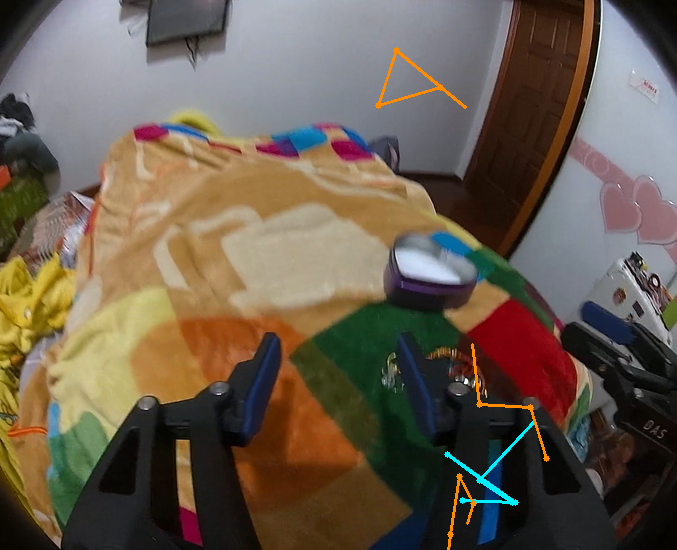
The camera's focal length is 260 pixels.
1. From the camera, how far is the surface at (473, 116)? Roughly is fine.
5 feet.
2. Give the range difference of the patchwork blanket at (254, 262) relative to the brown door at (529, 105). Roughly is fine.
-3 feet.
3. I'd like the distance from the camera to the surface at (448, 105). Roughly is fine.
5 feet.
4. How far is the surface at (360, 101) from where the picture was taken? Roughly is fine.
4 feet.
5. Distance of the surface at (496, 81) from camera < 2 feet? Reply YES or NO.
NO.
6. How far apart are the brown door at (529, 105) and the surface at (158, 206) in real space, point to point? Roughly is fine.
7 feet.
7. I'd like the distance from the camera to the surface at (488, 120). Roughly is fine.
5 feet.
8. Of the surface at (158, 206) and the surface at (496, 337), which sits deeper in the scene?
The surface at (158, 206).
